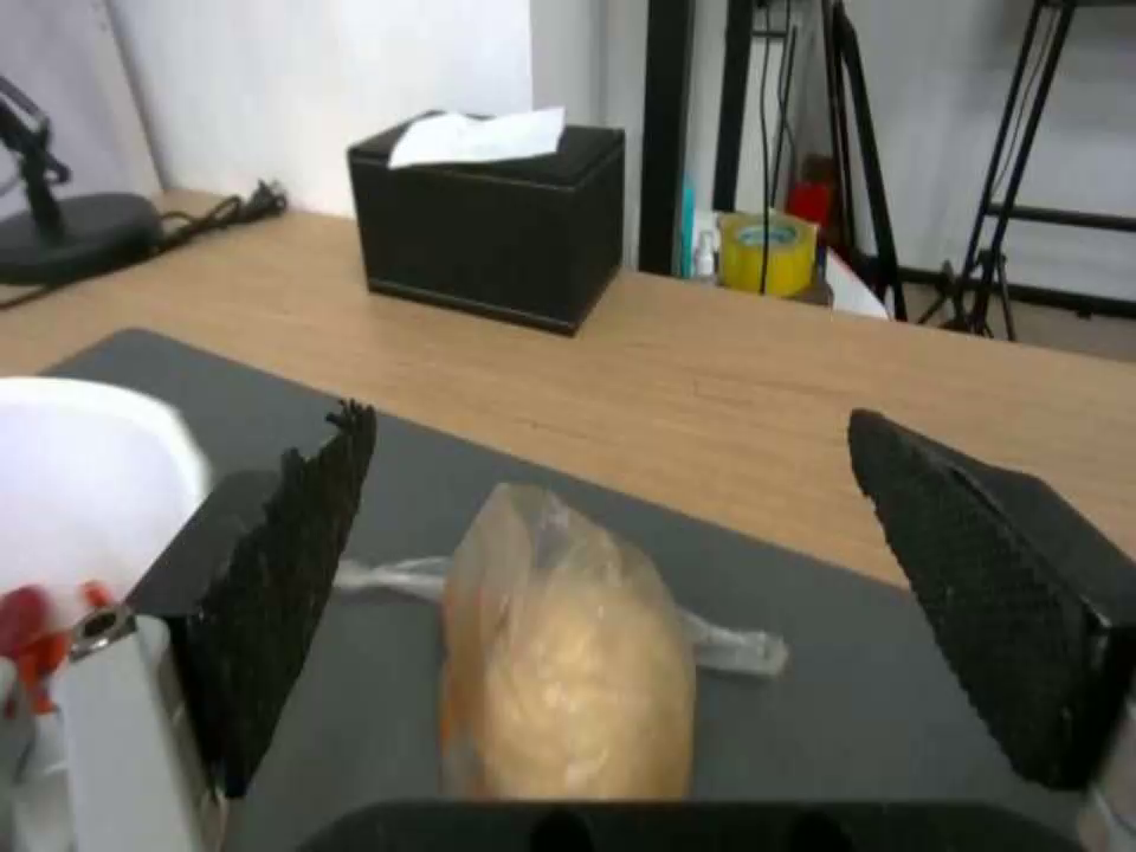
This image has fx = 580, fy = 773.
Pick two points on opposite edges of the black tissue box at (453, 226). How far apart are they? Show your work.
Real size ≈ 21.0 cm
Opposite edges: (359, 224), (622, 231)
Size in the image = √((622 − 359)² + (231 − 224)²) = 263 px
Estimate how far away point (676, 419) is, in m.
0.352
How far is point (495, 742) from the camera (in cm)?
17.7
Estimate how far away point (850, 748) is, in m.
0.216
